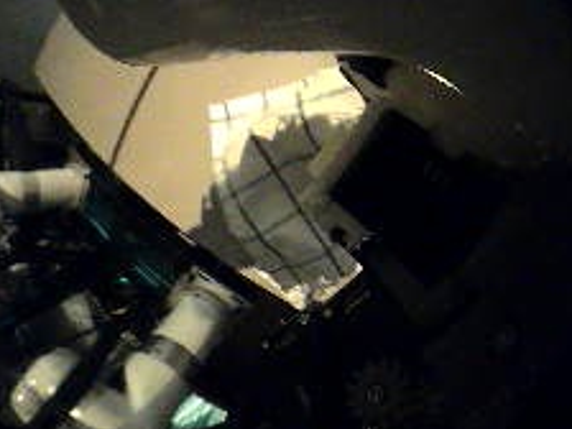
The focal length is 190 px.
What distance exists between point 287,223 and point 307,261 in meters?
0.052

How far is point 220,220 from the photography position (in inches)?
10.62

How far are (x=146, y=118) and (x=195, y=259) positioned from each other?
0.912ft

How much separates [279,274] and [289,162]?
0.471ft

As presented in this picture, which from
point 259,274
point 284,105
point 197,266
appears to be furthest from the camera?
point 197,266

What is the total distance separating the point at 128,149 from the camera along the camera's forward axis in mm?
255

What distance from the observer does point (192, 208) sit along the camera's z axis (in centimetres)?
26.9

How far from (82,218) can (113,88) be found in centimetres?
37.7

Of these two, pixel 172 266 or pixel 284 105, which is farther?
pixel 172 266

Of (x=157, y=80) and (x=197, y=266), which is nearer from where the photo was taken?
(x=157, y=80)

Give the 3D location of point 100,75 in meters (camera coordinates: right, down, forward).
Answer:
(-0.393, -0.282, 0.222)

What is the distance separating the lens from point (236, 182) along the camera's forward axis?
0.691 ft

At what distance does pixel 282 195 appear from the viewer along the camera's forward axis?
0.220m

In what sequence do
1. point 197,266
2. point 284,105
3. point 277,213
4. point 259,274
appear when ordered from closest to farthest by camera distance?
point 284,105 < point 277,213 < point 259,274 < point 197,266

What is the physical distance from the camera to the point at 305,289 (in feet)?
0.827

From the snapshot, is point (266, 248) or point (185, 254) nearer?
point (266, 248)

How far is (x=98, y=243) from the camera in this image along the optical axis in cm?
37.3

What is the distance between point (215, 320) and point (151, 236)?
0.715ft

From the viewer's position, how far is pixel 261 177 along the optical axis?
21.0cm

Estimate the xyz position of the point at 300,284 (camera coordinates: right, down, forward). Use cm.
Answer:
(1.9, 9.1, 25.1)

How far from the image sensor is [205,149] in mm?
248

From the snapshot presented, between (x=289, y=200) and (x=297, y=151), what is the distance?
57 mm

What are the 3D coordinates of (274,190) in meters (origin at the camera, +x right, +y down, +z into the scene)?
(-0.013, -0.027, 0.217)
